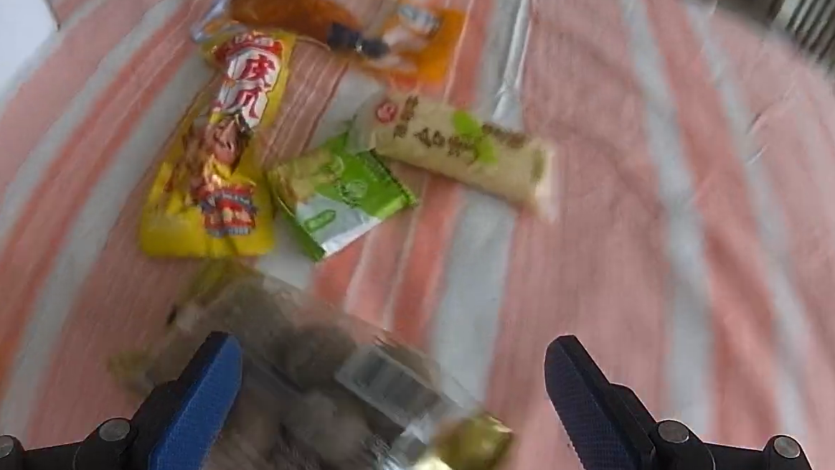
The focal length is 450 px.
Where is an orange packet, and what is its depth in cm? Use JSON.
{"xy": [324, 19], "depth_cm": 26.1}
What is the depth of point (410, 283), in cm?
18.7
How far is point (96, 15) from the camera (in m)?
0.308
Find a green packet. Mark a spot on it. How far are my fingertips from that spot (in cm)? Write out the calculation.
Where the fingertips would meet: pixel (393, 344), depth ≈ 12.9 cm
Green packet: pixel (343, 191), depth ≈ 19.8 cm
Ahead = object depth − fingertip depth = 19.8 − 12.9 = 6.9 cm
Right of the fingertips ≈ -2.2 cm
Down from the fingertips ≈ -5.0 cm
Straight-line distance = √(ahead² + right² + down²) = √(6.9² + (-2.2)² + (-5.0)²) = 8.8 cm
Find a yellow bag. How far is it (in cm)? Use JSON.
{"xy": [222, 154], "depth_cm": 19.6}
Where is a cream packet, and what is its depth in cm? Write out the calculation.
Pixel: (460, 147)
Edges: (360, 110), (553, 181)
Span in the image = √((553 − 360)² + (181 − 110)²) = 206 px
True span ≈ 9.9 cm
Distance from the camera = focal length × true span / span in the image = 450 × 9.9 / 206 = 21.6 cm
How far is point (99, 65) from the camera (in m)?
0.268
